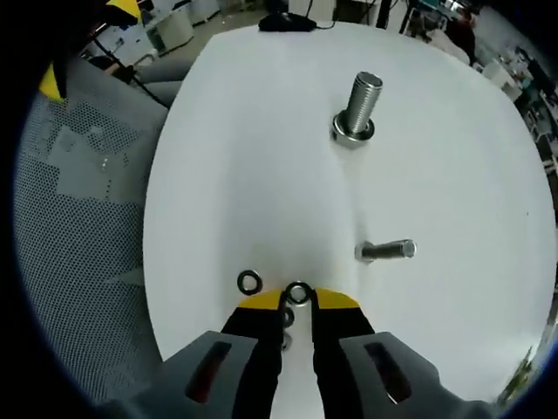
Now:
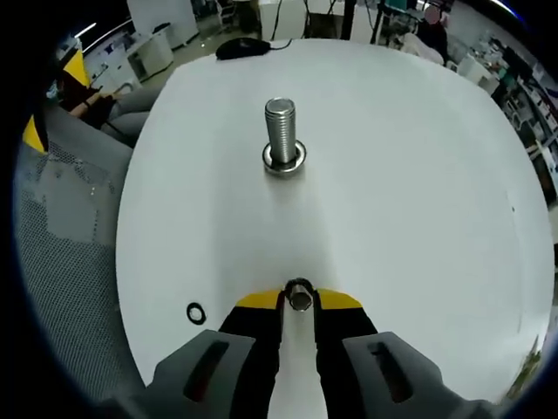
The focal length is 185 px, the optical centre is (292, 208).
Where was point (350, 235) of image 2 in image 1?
[407, 208]
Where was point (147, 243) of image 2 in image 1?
[188, 205]
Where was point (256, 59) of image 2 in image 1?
[301, 36]
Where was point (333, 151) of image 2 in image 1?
[390, 130]
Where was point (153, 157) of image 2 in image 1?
[195, 116]
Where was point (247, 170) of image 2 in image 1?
[310, 136]
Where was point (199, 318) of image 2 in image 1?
[250, 288]
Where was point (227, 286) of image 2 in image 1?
[288, 252]
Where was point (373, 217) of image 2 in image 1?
[424, 195]
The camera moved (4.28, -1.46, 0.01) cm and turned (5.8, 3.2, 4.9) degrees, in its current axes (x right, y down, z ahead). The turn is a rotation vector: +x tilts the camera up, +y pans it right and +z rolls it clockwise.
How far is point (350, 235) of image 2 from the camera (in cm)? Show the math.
Match in image 1: (407, 208)
Lens distortion: too large to triangulate
Estimated depth ≈ 13.7 cm
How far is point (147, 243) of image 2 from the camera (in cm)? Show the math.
Match in image 1: (188, 205)
Lens distortion: too large to triangulate
Estimated depth ≈ 13.5 cm
